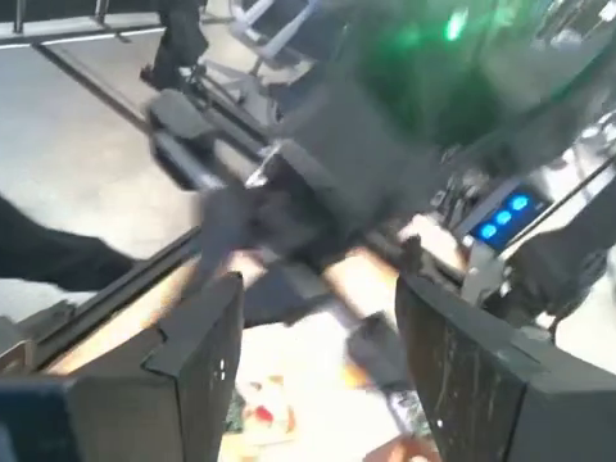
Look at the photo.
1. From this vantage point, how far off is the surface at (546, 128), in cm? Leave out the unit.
22.5
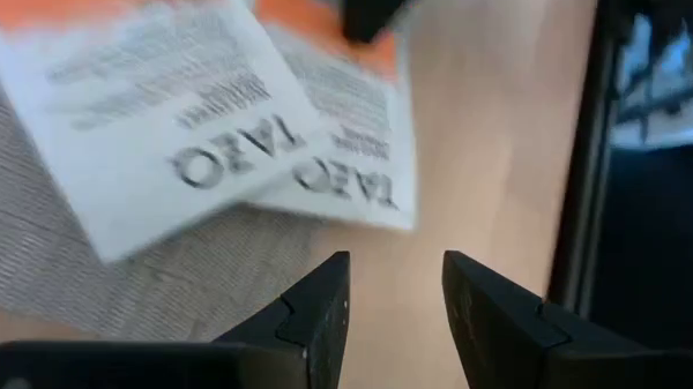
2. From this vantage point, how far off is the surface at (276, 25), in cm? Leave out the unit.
14.2
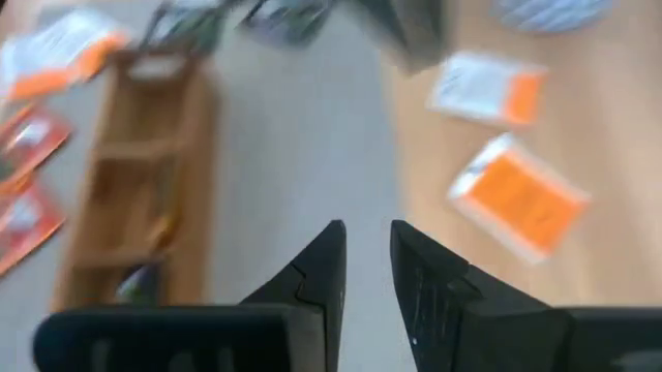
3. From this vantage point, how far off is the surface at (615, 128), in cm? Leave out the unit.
28.6
